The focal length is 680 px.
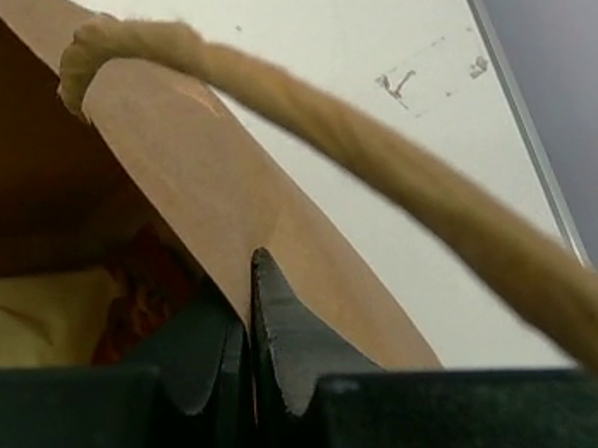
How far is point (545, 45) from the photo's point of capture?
1.884ft

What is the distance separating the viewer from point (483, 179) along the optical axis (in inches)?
20.69

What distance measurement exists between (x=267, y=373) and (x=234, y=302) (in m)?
0.03

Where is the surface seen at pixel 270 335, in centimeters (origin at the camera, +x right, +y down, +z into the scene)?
(-0.4, 1.5, 9.4)

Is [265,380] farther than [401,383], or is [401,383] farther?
[265,380]

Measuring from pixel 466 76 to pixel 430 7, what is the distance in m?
0.07

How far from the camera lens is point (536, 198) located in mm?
534

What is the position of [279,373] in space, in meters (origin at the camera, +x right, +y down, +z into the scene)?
(-0.002, 0.018, 0.081)

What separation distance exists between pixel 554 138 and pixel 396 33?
0.524 feet

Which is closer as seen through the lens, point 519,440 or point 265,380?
point 519,440

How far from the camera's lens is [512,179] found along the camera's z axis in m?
0.53

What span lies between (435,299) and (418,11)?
9.80 inches

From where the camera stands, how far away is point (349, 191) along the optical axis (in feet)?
1.61

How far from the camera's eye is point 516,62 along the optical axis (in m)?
0.60

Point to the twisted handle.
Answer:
[433,193]

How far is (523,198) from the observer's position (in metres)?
0.53

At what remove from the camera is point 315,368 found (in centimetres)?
8.4
